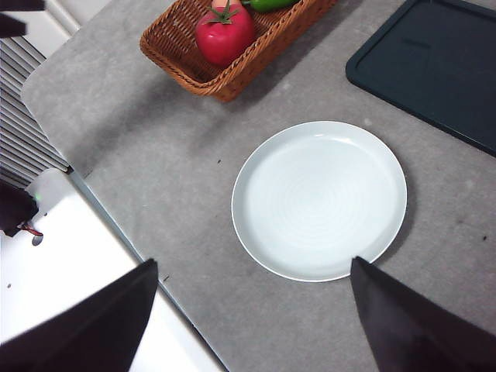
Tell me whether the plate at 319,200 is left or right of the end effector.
right
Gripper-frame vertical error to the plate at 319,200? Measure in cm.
down: 8.3
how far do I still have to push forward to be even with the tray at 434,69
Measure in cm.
32.1
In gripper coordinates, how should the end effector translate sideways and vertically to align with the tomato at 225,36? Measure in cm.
left: 3.8, then up: 8.8
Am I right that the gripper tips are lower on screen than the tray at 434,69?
yes
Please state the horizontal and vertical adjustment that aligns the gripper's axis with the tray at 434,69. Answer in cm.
right: 20.7, then up: 5.0
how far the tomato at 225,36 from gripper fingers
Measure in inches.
16.3
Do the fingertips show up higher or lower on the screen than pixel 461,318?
higher
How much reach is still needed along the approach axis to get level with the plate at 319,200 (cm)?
24.7
